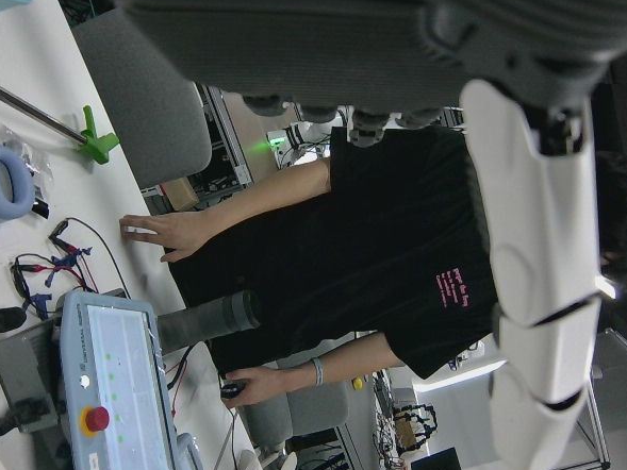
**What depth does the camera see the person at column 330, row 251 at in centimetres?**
Around 102.5 cm.

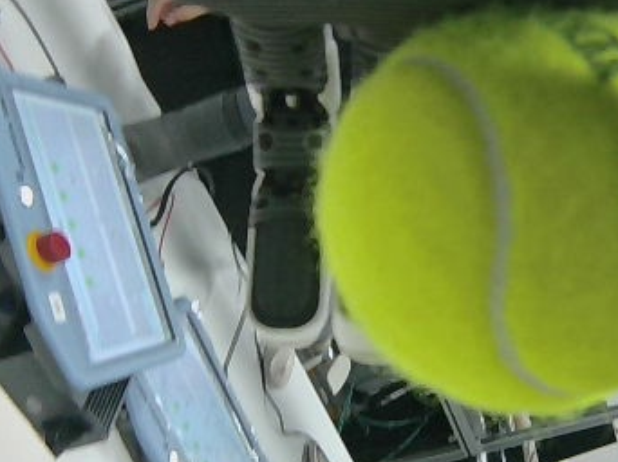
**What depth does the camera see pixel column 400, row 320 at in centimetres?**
Around 10.7 cm.

